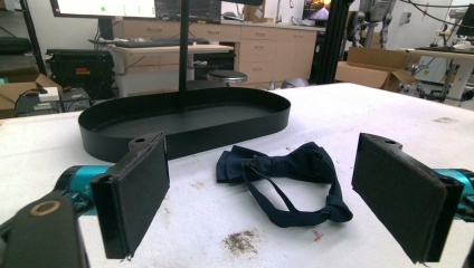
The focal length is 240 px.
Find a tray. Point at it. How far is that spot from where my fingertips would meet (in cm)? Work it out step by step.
Where the fingertips would meet: at (257, 150), depth ≈ 11.4 cm
Tray: at (211, 118), depth ≈ 38.3 cm
Ahead = object depth − fingertip depth = 38.3 − 11.4 = 26.9 cm
Right of the fingertips ≈ -5.0 cm
Down from the fingertips ≈ -3.1 cm
Straight-line distance = √(ahead² + right² + down²) = √(26.9² + (-5.0)² + (-3.1)²) = 27.5 cm
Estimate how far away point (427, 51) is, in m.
1.875
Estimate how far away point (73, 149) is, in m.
0.274
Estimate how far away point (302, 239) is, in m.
0.172
